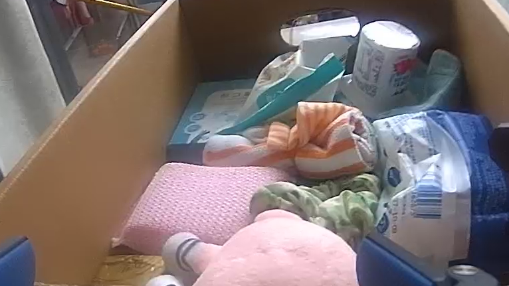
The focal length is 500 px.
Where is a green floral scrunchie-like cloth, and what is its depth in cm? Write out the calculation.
Location: (318, 200)
Opposite edges: (255, 192), (375, 212)
Apparent size = √((375 - 255)² + (212 - 192)²) = 122 px
Real size ≈ 7.3 cm
Depth = focal length × real size / apparent size = 500 × 7.3 / 122 = 29.9 cm
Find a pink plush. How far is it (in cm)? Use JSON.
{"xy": [278, 267], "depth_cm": 20.0}
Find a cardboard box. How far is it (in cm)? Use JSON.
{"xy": [72, 177], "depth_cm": 30.6}
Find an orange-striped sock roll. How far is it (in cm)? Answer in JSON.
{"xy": [325, 134], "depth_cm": 33.4}
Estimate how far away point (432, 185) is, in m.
0.252
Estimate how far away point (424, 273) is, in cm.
9.2
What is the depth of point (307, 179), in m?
0.340
